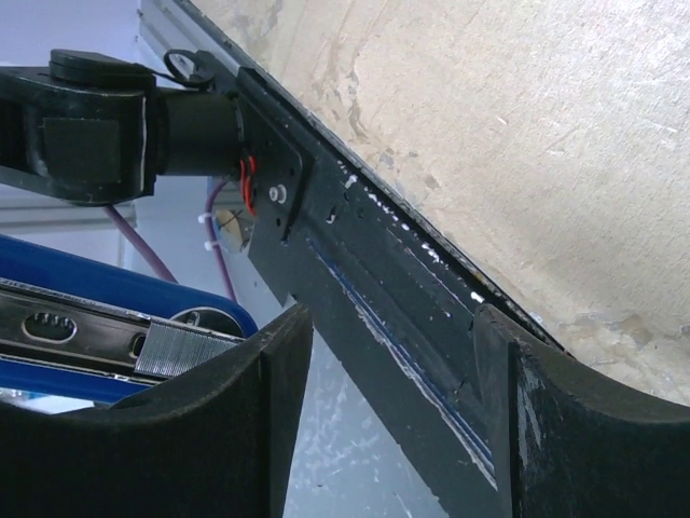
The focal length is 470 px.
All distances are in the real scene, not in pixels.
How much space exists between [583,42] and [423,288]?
13.2cm

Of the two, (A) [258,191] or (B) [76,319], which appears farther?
(A) [258,191]

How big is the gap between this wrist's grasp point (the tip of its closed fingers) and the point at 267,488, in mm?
65

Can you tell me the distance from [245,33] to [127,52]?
0.282 metres

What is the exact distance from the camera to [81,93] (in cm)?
28.0

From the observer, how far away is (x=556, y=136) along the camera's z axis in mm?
177

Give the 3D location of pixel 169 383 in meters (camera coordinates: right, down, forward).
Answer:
(-0.033, 0.023, 0.091)

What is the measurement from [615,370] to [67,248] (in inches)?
26.97

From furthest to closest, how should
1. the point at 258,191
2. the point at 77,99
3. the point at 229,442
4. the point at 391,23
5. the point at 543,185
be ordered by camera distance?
the point at 258,191 → the point at 77,99 → the point at 391,23 → the point at 543,185 → the point at 229,442

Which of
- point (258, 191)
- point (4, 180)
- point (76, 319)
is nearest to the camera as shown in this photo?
point (76, 319)

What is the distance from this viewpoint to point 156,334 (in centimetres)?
15.9

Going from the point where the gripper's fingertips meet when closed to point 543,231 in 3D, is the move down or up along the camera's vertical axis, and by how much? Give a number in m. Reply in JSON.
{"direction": "up", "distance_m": 0.029}

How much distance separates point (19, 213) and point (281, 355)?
63.6cm

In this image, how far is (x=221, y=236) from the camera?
438mm

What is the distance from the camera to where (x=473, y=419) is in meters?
0.221

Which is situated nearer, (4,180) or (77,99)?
(77,99)

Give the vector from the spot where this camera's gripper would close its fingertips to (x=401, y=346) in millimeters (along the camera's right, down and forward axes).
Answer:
(17, 31, 109)

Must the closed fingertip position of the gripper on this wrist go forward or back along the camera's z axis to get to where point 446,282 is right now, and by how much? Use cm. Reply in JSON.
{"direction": "forward", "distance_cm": 8.1}

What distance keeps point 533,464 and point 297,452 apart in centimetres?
31.8

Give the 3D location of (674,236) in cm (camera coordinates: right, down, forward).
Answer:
(11.2, -0.8, 14.7)

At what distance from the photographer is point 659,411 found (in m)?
0.062

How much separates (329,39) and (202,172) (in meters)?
0.139

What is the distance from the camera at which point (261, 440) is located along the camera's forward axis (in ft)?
0.320

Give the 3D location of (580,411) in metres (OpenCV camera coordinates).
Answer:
(0.034, 0.022, 0.064)

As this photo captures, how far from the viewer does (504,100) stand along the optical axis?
0.195 meters

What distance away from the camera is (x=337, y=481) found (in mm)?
327

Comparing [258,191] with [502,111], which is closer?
[502,111]
